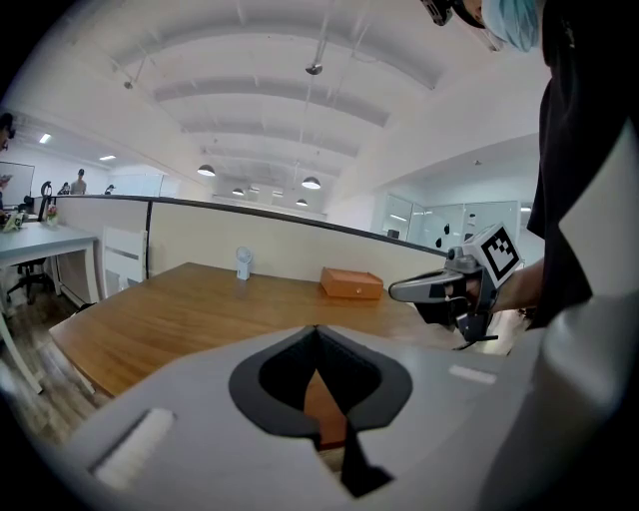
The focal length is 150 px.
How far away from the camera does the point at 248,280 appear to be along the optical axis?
0.538 metres

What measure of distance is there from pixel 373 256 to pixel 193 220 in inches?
34.33

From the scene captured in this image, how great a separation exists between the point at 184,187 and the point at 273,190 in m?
3.276

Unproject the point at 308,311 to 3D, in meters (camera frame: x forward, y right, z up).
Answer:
(0.417, -0.031, -0.168)

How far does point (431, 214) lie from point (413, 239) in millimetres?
897

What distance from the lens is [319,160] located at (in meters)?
4.439

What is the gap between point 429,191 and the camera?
10.360ft

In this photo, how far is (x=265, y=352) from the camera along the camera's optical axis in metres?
0.068

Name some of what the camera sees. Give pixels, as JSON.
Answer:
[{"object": "black grip block", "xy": [460, 309]}]

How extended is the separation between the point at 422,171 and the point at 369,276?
85.08 inches

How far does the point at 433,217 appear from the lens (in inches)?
140.96

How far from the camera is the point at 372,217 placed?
140.66 inches

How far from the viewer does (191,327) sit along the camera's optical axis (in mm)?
231

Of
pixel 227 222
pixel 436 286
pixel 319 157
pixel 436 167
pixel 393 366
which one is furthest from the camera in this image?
pixel 319 157

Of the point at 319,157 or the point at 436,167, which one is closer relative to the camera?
the point at 436,167

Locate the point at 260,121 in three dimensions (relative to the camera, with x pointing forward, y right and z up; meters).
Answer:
(2.967, -1.496, 3.399)

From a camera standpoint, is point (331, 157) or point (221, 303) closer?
point (221, 303)

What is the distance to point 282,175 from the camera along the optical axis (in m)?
5.439
